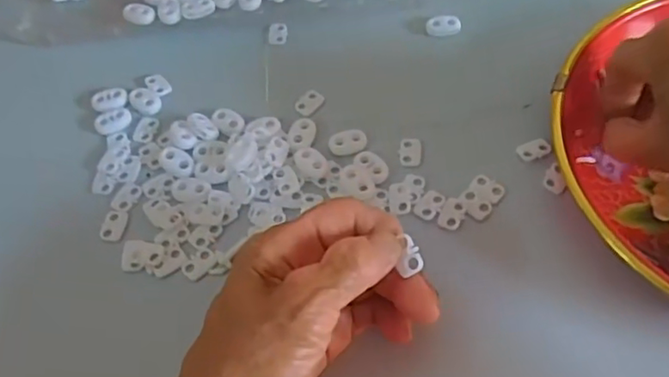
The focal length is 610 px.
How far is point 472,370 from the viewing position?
295 mm

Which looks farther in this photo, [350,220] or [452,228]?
[452,228]

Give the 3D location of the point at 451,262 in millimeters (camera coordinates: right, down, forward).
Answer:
(60, 38, 314)

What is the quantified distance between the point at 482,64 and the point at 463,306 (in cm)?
16.0

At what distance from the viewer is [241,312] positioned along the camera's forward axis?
238 mm

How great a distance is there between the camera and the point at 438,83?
0.38m

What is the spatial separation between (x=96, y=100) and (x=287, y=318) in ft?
0.72

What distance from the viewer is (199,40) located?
39.8 centimetres

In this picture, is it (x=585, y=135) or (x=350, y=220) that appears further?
(x=585, y=135)

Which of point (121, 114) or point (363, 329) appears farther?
point (121, 114)

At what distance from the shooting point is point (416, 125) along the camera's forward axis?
14.19 inches

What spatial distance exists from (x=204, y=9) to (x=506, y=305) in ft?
0.87

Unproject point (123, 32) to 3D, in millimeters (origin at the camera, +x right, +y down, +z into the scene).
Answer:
(-140, -103, 403)

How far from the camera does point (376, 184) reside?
0.34 m

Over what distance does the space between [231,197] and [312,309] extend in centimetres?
12.1

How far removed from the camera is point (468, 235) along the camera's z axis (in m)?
0.32

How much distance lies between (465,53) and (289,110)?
11.9cm

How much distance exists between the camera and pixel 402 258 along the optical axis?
26.4cm

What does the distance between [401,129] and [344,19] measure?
94 mm

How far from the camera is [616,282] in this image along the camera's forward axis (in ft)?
0.97

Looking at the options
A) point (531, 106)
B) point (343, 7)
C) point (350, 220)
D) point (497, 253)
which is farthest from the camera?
point (343, 7)

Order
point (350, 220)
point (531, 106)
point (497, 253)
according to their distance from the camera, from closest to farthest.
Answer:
point (350, 220), point (497, 253), point (531, 106)

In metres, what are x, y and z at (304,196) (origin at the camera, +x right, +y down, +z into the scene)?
(-0.016, 0.005, 0.337)
